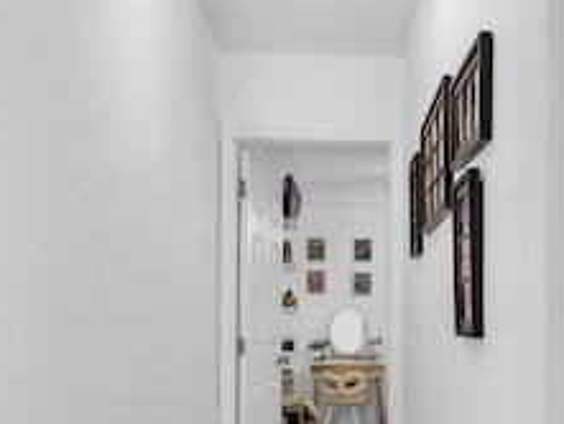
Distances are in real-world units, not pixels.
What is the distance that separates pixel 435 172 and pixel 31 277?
4.60 ft

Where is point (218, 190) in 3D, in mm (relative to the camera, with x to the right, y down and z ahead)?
(-298, -93, 3604)

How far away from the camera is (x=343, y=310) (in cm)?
731

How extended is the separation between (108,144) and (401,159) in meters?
2.00

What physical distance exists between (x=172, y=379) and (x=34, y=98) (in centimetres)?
135

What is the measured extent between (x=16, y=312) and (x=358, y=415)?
6.03 meters

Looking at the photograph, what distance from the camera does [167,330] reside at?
8.17 ft

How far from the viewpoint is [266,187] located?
14.3ft

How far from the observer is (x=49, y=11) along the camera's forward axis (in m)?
1.57

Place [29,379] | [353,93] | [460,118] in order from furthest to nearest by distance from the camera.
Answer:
1. [353,93]
2. [460,118]
3. [29,379]

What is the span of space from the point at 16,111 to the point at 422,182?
67.6 inches

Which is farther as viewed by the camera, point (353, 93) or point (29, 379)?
point (353, 93)

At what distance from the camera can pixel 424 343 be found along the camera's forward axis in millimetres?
2755

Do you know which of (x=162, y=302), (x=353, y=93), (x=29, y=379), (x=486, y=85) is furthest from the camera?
(x=353, y=93)

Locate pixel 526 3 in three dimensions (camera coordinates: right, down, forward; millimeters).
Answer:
(458, -382, 1348)

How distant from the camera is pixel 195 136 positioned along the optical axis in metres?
3.07

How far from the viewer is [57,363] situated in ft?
5.04

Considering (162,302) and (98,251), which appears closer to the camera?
(98,251)

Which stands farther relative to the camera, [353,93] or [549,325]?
[353,93]

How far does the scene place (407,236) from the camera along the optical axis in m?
3.36

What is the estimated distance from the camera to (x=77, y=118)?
1706mm

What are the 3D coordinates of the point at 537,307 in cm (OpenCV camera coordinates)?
(45, 17, 123)

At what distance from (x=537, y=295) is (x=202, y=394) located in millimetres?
2168
